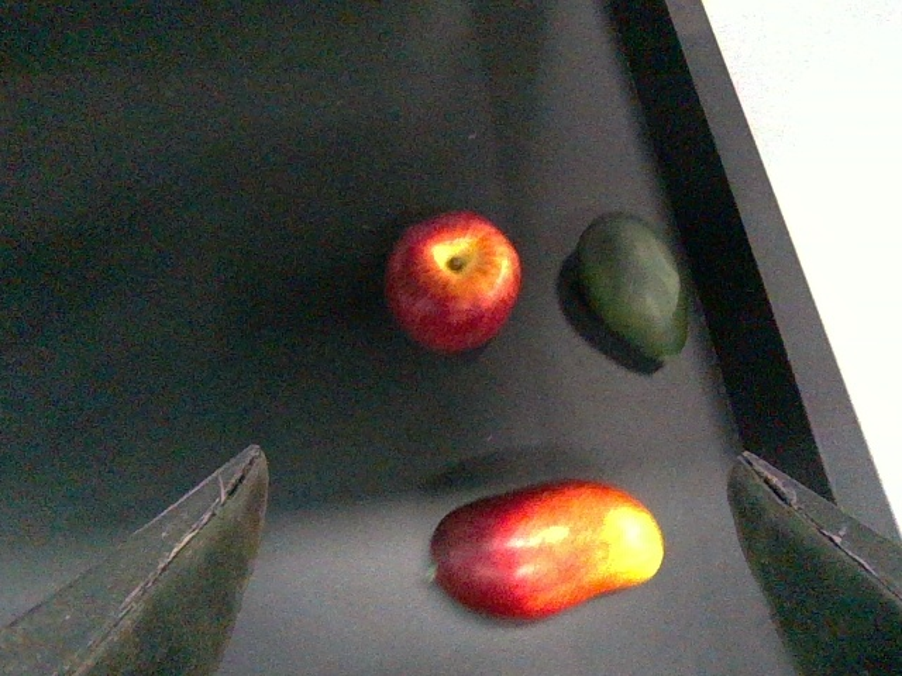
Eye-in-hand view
After a horizontal mirror of the image, is the dark green fruit at (633, 286) found to the right or left of the apple?
Answer:
left
If I exchange the positions of the dark green fruit at (633, 286) and the apple, which way does the apple travel in this photo, right or left?
Answer:
right
